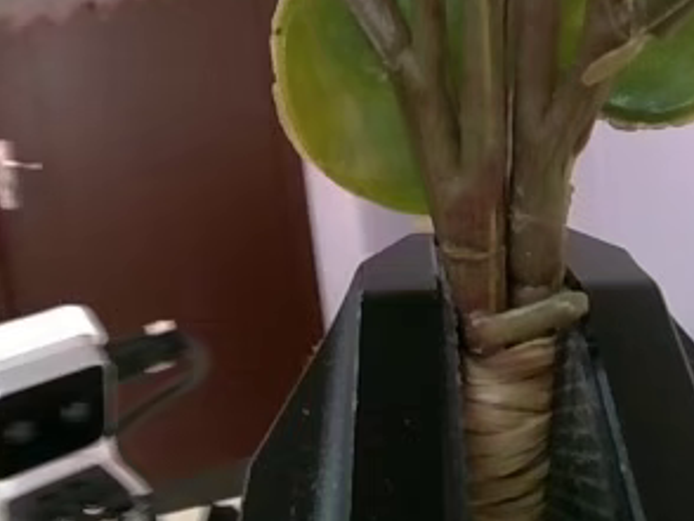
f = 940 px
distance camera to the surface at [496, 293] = 8 cm
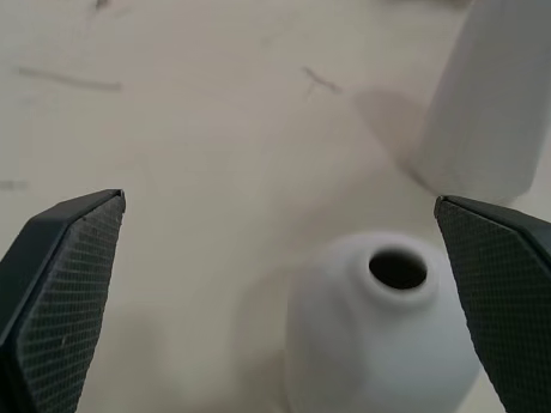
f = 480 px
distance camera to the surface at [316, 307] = 15 cm
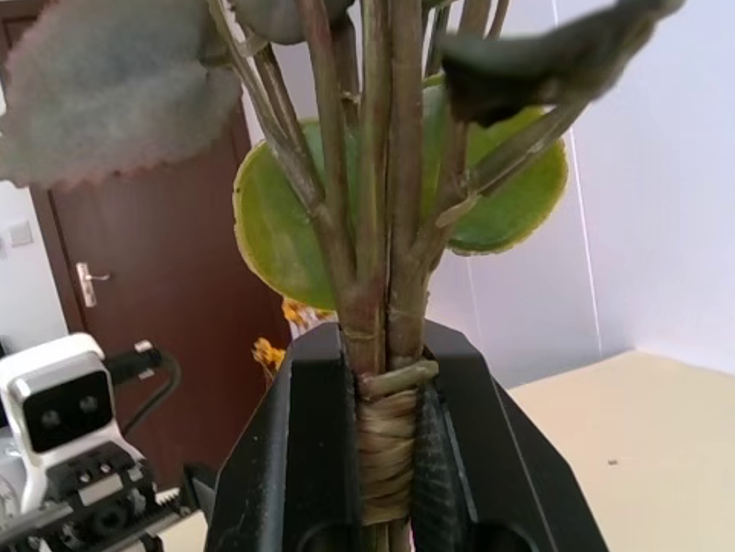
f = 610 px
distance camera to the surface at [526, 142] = 7 cm
